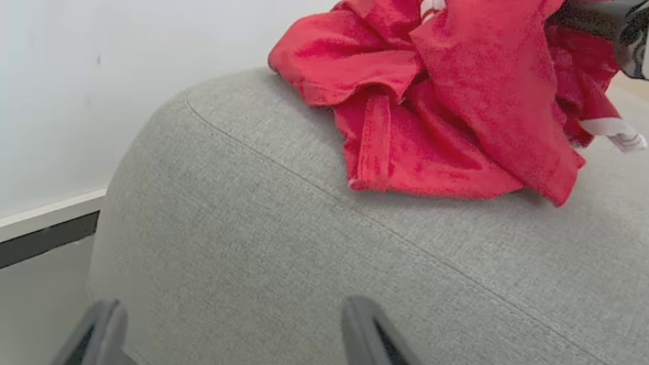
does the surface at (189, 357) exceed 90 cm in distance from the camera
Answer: No.
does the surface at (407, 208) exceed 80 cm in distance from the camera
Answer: No.
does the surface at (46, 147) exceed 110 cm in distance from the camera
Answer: No.
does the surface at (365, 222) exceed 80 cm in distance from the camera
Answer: No.
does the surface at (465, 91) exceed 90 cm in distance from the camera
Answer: No.
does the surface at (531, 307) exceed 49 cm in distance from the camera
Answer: No.
